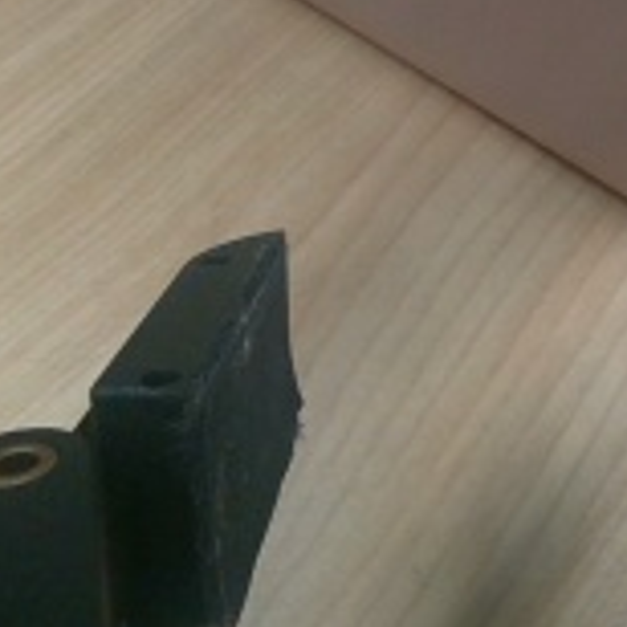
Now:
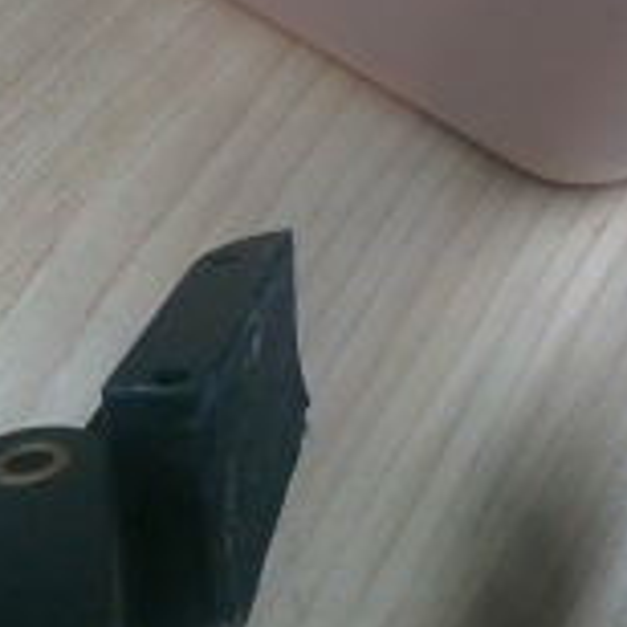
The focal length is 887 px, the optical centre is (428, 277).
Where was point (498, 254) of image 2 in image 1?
[604, 283]
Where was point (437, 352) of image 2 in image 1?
[548, 365]
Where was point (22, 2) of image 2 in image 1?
[186, 41]
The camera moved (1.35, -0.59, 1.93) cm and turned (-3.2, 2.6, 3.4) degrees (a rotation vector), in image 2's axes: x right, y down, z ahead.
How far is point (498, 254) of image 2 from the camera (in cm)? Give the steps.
Match in image 1: (604, 283)
Lens distortion: small
Without the rotation = (604, 283) rotated by (3.2, -2.6, -3.4) degrees = (561, 224)
Shift in x = 561 - 498 = 63 px
Pixels from centre = 561 - 428 = 133 px
Depth = (focal length * move right - pixels from centre * move ahead) / shift = (887 * 1.35 - 133 * 1.93) / 63 = (1197.45 - 256.69) / 63 = 940.76 / 63 = 14.9 cm
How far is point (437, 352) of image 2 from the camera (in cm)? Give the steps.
Match in image 1: (548, 365)
Lens distortion: small
Without the rotation = (548, 365) rotated by (3.2, -2.6, -3.4) degrees = (510, 309)
Shift in x = 510 - 437 = 73 px
Pixels from centre = 510 - 428 = 82 px
Depth = (focal length * move right - pixels from centre * move ahead) / shift = (887 * 1.35 - 82 * 1.93) / 73 = (1197.45 - 158.26) / 73 = 1039.19 / 73 = 14.2 cm
